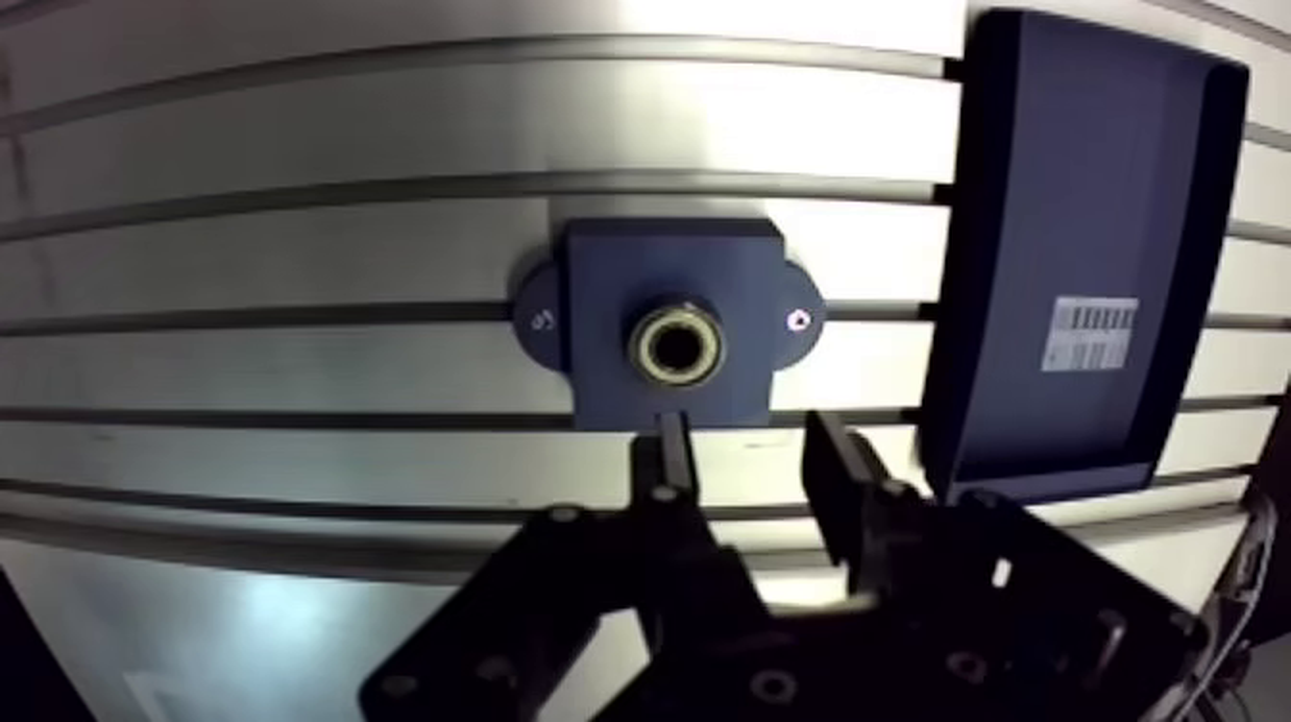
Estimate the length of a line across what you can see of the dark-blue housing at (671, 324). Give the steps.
Physical size ≈ 11.8 cm
Endpoints: (513, 324), (823, 324)
Size in the image = 823 - 513 = 310 px
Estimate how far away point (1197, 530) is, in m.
0.337
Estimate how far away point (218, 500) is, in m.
0.329
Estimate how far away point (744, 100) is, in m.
0.248
